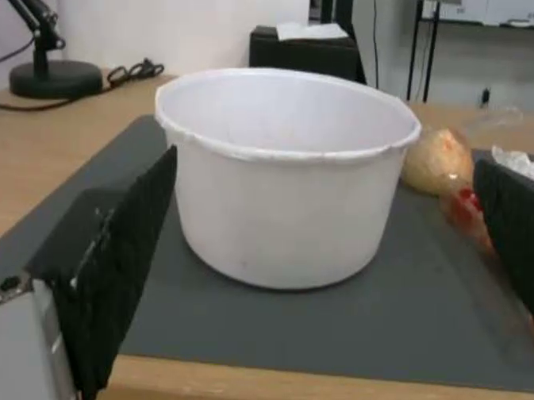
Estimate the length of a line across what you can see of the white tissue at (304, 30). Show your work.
Actual size ≈ 12.2 cm
Edge pixels: (277, 31), (342, 30)
Size in pixels = √((342 − 277)² + (31 − 30)²) = 65 px
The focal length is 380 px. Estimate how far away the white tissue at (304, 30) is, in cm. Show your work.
Distance = focal length × actual size ÷ size in pixels = 380 × 12.2 ÷ 65 = 71.3 cm
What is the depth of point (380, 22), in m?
2.686
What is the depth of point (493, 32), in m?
2.726
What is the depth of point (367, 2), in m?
2.651
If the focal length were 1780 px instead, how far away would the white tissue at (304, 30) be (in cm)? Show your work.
Distance = focal length × actual size ÷ size in pixels = 1780 × 12.2 ÷ 65 = 334.1 cm
